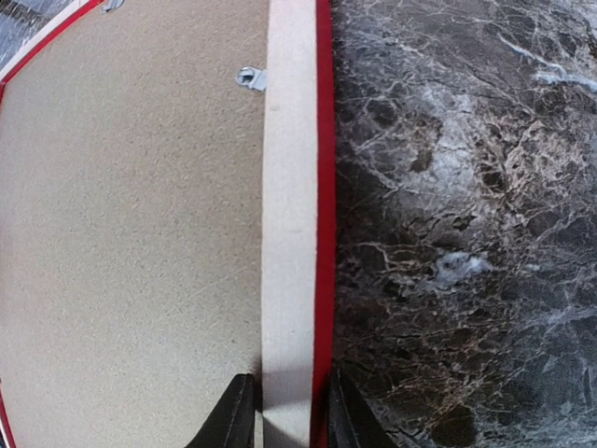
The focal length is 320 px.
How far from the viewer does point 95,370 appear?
0.132 meters

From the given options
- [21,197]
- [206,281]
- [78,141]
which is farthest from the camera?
[21,197]

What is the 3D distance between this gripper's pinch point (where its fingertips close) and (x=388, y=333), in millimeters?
35

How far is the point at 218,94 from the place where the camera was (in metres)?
0.115

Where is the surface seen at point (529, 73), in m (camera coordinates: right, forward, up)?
(0.079, 0.077, 0.050)

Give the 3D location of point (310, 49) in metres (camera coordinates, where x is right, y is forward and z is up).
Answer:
(0.007, 0.096, 0.059)

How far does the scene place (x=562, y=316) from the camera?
71 millimetres

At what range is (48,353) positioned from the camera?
0.150 m

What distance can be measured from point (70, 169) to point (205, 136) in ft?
0.309

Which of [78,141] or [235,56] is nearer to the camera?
[235,56]

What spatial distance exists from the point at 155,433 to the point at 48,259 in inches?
4.49

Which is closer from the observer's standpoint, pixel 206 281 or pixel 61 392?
pixel 206 281

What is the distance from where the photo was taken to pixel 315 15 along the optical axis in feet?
0.317

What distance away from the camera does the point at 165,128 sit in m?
0.122

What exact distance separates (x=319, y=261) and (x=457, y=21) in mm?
96

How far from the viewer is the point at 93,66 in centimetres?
15.0

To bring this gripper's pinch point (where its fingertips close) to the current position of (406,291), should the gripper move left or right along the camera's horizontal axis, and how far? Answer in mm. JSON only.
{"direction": "right", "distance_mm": 35}

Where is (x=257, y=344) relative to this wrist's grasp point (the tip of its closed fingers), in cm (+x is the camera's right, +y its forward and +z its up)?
(-1.1, 0.8, 1.2)

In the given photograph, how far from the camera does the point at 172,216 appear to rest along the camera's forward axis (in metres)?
0.117

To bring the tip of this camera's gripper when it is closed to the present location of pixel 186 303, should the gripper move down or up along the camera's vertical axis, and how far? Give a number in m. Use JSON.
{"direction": "up", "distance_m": 0.022}

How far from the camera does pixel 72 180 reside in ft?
0.473

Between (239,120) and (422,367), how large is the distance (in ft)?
0.341

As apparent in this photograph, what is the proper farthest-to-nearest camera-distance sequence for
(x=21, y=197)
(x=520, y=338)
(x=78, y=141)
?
(x=21, y=197), (x=78, y=141), (x=520, y=338)

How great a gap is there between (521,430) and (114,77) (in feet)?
0.771

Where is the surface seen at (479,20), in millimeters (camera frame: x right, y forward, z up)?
(67, 83, 72)

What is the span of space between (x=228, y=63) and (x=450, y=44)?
8.4 cm

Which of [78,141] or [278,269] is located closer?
[278,269]
